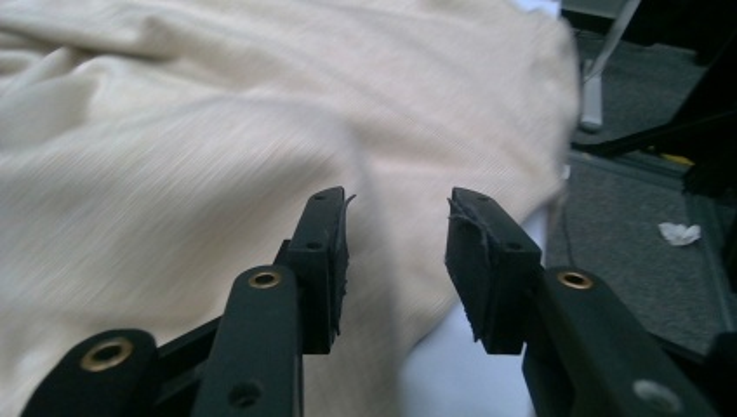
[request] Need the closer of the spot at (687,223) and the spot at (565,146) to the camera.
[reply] spot at (565,146)
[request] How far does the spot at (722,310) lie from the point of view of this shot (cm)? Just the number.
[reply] 89.2
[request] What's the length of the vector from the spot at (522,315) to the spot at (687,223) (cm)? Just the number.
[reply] 130.8
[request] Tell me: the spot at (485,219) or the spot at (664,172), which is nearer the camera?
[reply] spot at (485,219)
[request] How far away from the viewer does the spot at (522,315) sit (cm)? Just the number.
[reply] 7.7
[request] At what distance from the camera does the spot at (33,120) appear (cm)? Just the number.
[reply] 21.4
